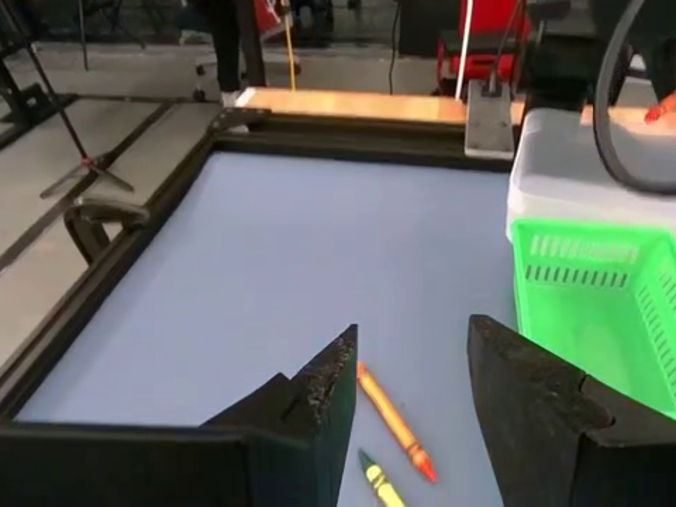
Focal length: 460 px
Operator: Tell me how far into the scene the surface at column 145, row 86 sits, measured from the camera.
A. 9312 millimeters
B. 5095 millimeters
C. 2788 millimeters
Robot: C
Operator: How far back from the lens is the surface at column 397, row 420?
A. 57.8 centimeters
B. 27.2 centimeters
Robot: B
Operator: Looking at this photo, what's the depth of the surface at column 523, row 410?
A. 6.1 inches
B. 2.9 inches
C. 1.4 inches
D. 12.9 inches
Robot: B
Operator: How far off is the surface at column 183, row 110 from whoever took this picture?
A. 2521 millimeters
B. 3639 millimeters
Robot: A
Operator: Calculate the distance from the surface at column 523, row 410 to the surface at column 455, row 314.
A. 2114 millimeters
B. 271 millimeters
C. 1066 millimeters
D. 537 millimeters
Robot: B
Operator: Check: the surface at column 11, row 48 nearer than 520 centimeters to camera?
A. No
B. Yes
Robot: B
